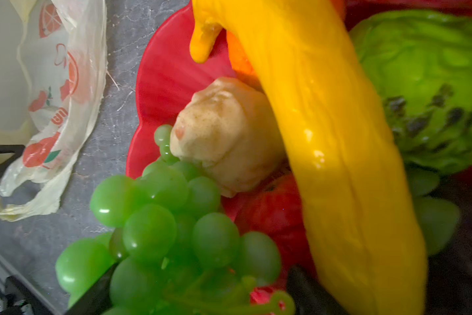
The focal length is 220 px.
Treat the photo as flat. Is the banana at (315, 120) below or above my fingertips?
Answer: above
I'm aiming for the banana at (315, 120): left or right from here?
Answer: right
